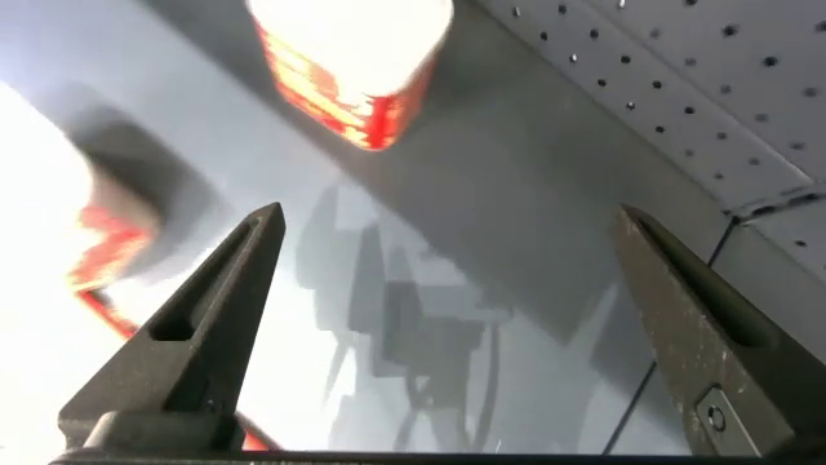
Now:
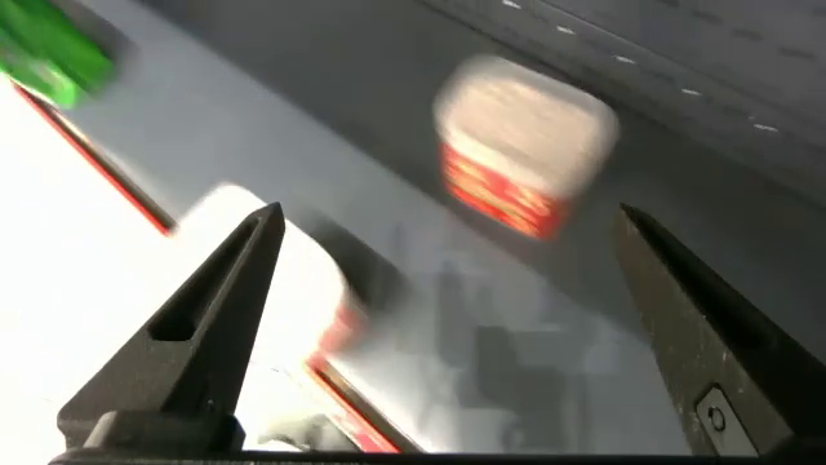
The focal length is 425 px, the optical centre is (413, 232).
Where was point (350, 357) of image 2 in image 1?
[140, 281]
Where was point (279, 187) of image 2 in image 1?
[52, 64]
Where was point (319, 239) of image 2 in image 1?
[108, 136]
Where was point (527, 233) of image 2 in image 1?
[363, 146]
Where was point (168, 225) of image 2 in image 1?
out of view
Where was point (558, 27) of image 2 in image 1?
out of view
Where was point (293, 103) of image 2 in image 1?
out of view
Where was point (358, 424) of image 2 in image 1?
hidden
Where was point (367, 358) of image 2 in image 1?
[161, 282]
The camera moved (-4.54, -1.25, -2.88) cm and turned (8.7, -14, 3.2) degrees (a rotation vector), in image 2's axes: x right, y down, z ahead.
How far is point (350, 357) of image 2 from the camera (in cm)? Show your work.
Match in image 1: (140, 281)
Lens distortion: small
Without the rotation = (140, 281) rotated by (-8.7, 14, -3.2) degrees = (268, 350)
Parallax in x = 268 - 350 = -82 px
Pixels from centre = 268 - 413 = -145 px
Depth = (focal length * move right - pixels from centre * move ahead) / parallax = (425 * (-4.54) - (-145) * (-2.88)) / (-82) = (-1929.5 - 417.6) / (-82) = -2347.1 / (-82) = 28.6 cm
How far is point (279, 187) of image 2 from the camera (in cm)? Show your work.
Match in image 1: (52, 64)
Lens distortion: small
Without the rotation = (52, 64) rotated by (-8.7, 14, -3.2) degrees = (207, 168)
Parallax in x = 207 - 279 = -72 px
Pixels from centre = 207 - 413 = -206 px
Depth = (focal length * move right - pixels from centre * move ahead) / parallax = (425 * (-4.54) - (-206) * (-2.88)) / (-72) = (-1929.5 - 593.28) / (-72) = -2522.78 / (-72) = 35.0 cm
